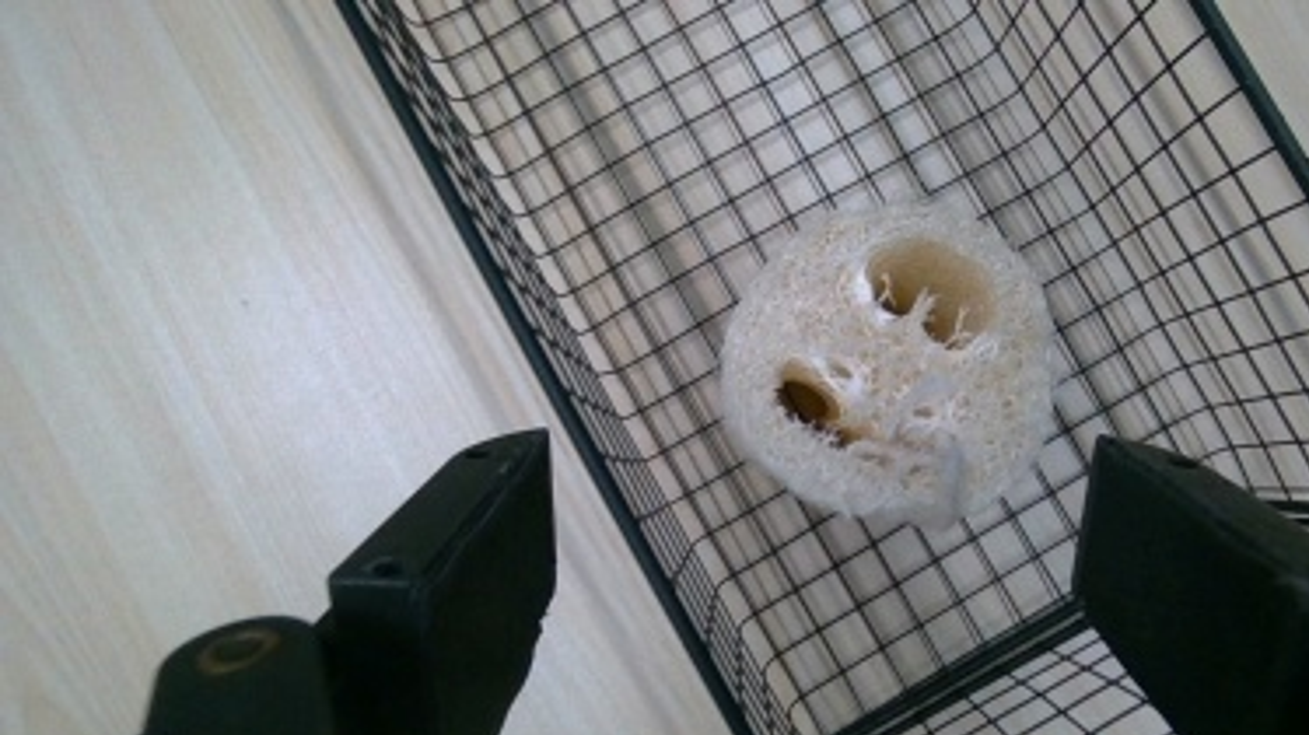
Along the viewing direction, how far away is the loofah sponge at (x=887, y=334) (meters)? It's 0.139 m away.
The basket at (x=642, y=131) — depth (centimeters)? It's roughly 21.8 cm from the lens.
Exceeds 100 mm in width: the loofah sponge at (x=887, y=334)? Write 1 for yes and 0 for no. 0
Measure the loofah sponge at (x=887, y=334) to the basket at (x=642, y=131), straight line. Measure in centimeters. I'd say 11.7 cm.
